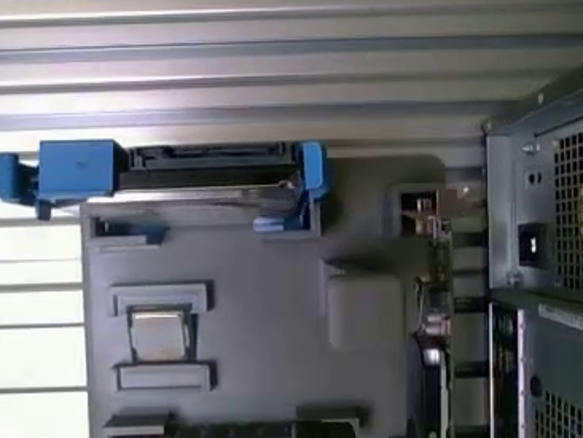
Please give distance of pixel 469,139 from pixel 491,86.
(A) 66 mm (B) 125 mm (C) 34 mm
(C) 34 mm
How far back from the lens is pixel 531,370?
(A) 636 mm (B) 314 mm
(B) 314 mm
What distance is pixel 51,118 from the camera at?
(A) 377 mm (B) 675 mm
(A) 377 mm
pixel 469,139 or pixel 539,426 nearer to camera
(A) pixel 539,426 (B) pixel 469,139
(A) pixel 539,426
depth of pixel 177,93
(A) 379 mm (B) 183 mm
(A) 379 mm
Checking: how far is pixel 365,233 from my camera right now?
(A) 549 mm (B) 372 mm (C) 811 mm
(B) 372 mm
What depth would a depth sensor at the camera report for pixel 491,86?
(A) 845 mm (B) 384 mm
(B) 384 mm
